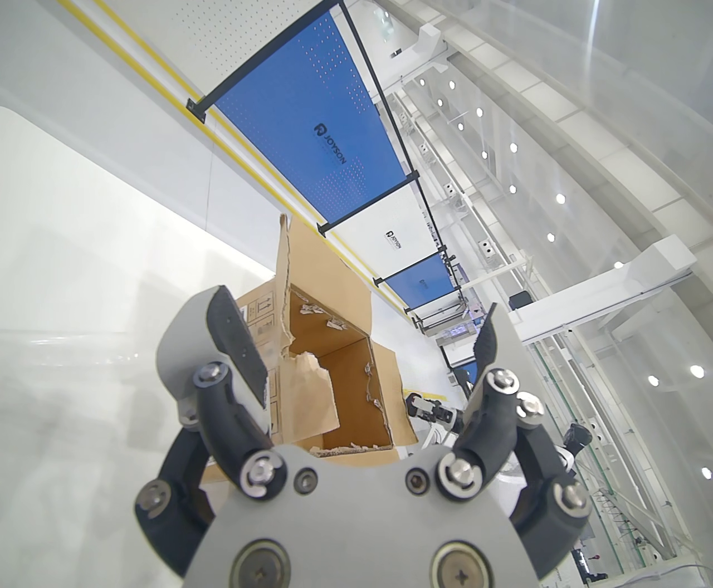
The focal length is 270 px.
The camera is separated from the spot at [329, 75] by 6 ft.
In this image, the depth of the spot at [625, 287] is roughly 19 ft.
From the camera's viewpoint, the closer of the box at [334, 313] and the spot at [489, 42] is the box at [334, 313].
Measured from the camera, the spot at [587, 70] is 19 ft away.
